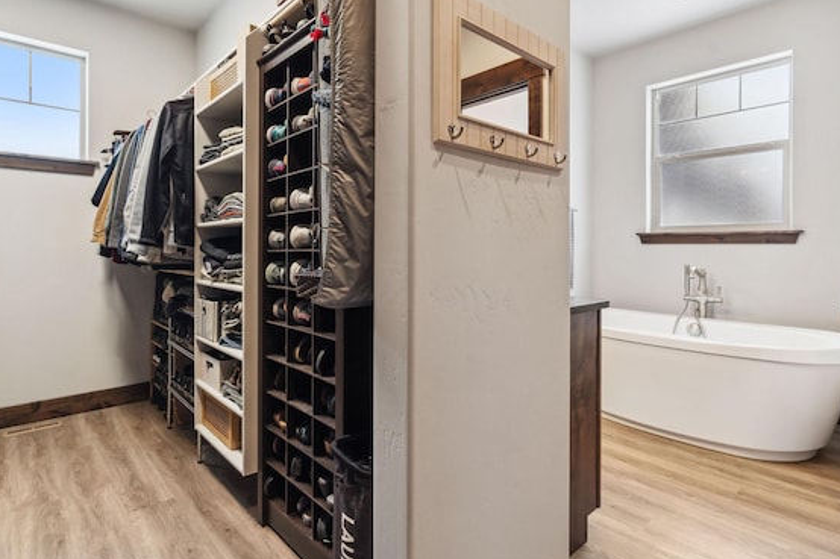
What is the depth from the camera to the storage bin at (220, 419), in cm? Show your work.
Edges: (200, 388), (239, 449)
Physical size parallel to the image plane ≈ 33.5 cm
Size in pixels = √((239 − 200)² + (449 − 388)²) = 72 px
Focal length ≈ 450 px
Depth = focal length × physical size / size in pixels = 450 × 33.5 / 72 = 209.4 cm
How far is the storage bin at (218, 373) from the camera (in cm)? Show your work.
Edges: (196, 371), (240, 371)
Physical size parallel to the image plane ≈ 20.6 cm
Size in pixels = 240 − 196 = 44 px
Depth = focal length × physical size / size in pixels = 450 × 20.6 / 44 = 210.7 cm
